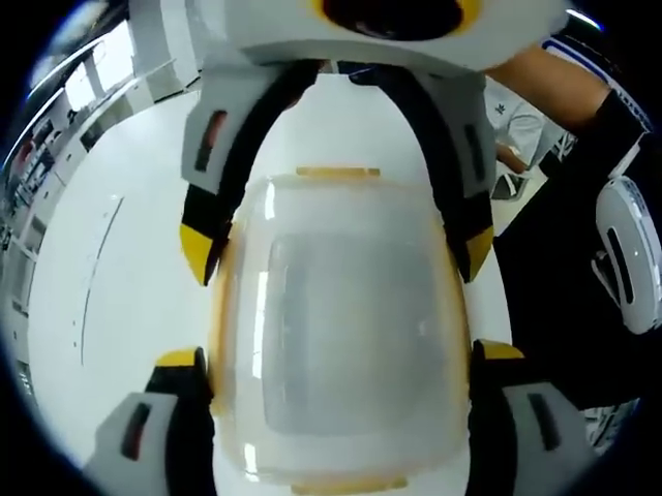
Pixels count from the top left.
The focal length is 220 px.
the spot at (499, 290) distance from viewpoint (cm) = 19
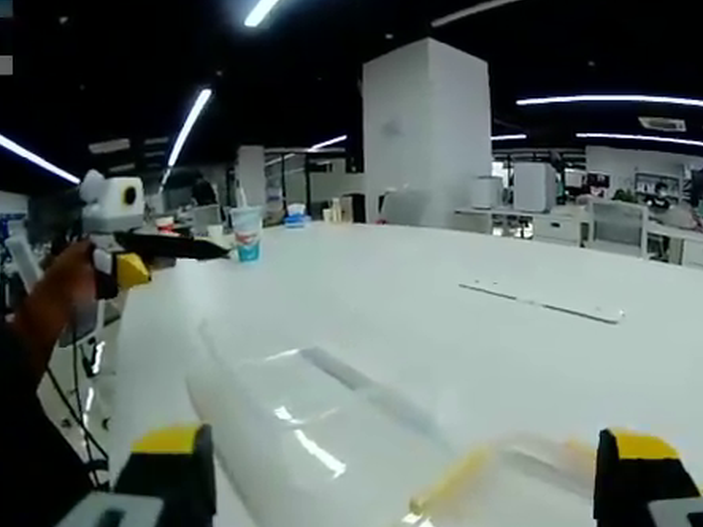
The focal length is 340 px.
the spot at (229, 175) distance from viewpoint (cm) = 606
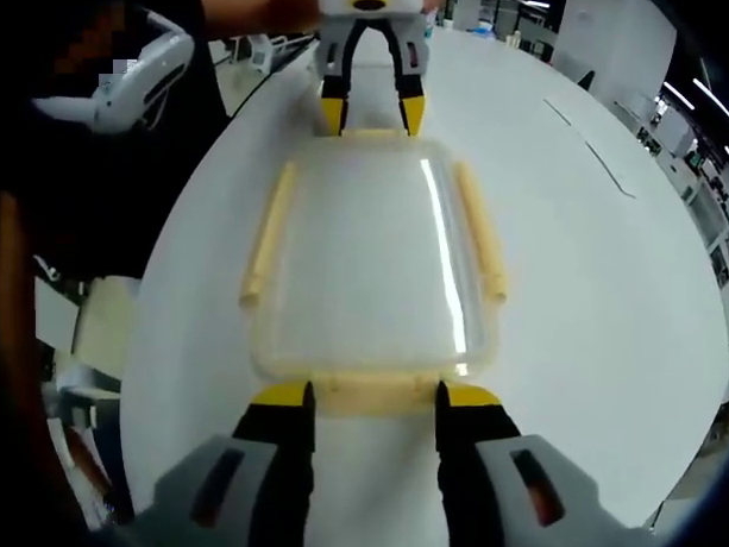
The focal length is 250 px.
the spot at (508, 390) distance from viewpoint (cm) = 11
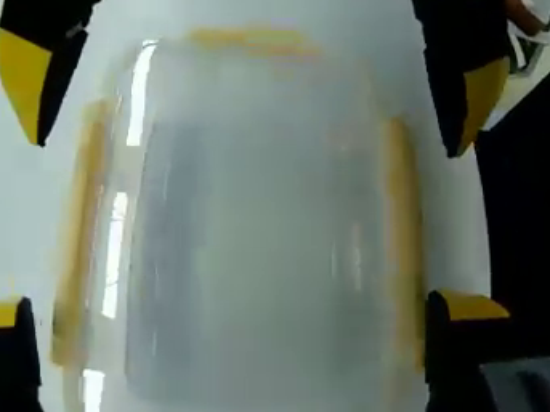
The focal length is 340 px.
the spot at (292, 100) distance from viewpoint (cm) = 23
